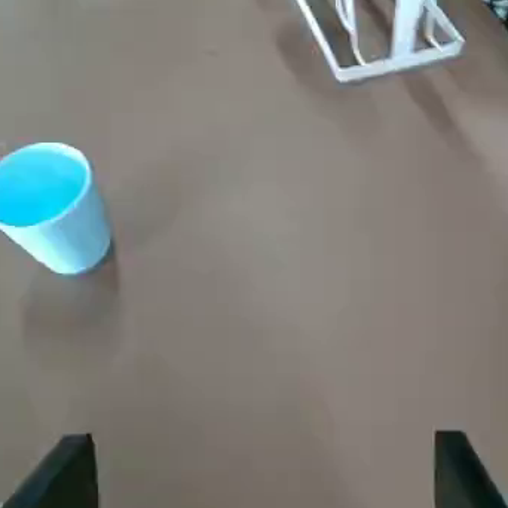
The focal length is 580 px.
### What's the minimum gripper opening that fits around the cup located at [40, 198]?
Roughly 4 inches.

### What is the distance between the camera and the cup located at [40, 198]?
The depth is 18 inches.

